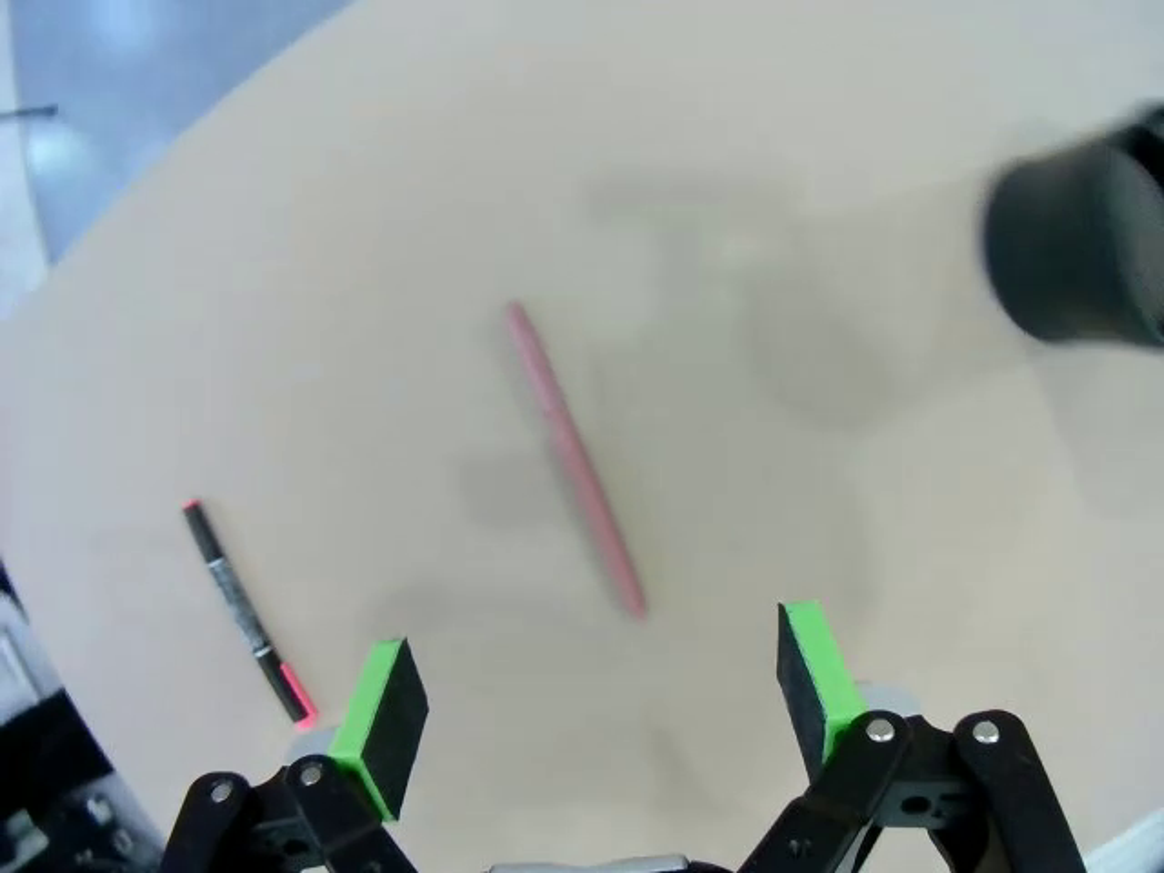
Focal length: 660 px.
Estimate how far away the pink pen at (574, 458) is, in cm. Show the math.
Real span ≈ 14.5 cm
Edges: (509, 303), (641, 617)
Apparent span = sqrt((641 - 509)^2 + (617 - 303)^2) = 341 px
Distance from the camera = focal length * real span / apparent span = 660 * 14.5 / 341 = 28.1 cm
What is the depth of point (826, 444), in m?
0.26
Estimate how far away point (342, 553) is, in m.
0.30
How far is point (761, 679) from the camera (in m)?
0.28
